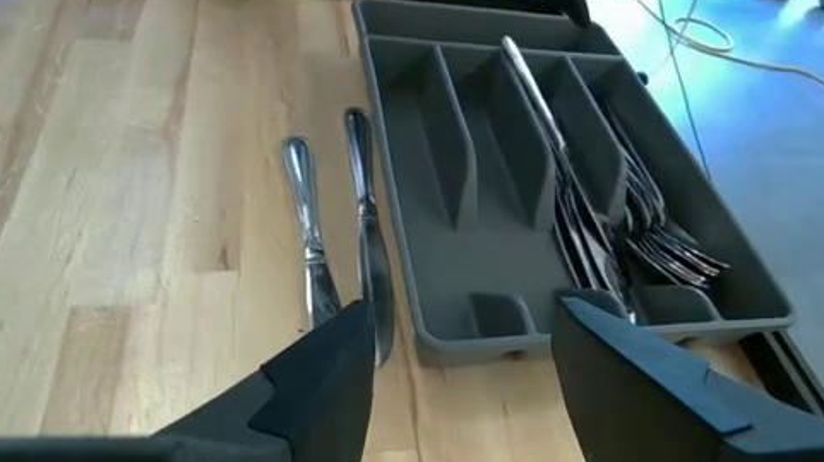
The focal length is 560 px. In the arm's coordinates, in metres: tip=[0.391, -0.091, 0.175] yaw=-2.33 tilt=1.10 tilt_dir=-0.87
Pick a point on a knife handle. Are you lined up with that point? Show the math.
Knife handle: pixel (298, 153)
Going straight down, the gripper lands: below the image
Error right in the image ≈ -0.061 m
Error up in the image ≈ 0.248 m
Image right, in the arm's axes = (cos(yaw), sin(yaw)) = (cos(-2.33), sin(-2.33)) = (-0.688, -0.725)
Image up, in the arm's axes = (-sin(yaw), cos(yaw)) = (0.725, -0.688)
Move = error right · image right + error up · image up = -0.061 · (-0.688, -0.725) + 0.248 · (0.725, -0.688) = (0.222, -0.126) m
New position = tip + move = (0.391, -0.091) + (0.222, -0.126) = (0.613, -0.217) m
Distance to move = √(0.222² + (-0.126)²) = 0.255 m
Lined up (within 0.02 m)? 0.255 ≥ 0.02, so no
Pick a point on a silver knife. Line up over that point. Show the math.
Silver knife: pixel (374, 269)
Going straight down, the gripper lands: below the image
Error right in the image ≈ -0.002 m
Error up in the image ≈ 0.154 m
Image right, in the arm's axes = (cos(yaw), sin(yaw)) = (cos(-2.33), sin(-2.33)) = (-0.688, -0.725)
Image up, in the arm's axes = (-sin(yaw), cos(yaw)) = (0.725, -0.688)
Move = error right · image right + error up · image up = -0.002 · (-0.688, -0.725) + 0.154 · (0.725, -0.688) = (0.113, -0.105) m
New position = tip + move = (0.391, -0.091) + (0.113, -0.105) = (0.504, -0.196) m
Distance to move = √(0.113² + (-0.105)²) = 0.154 m
Lined up before the move (within 0.02 m)? 0.154 ≥ 0.02, so no
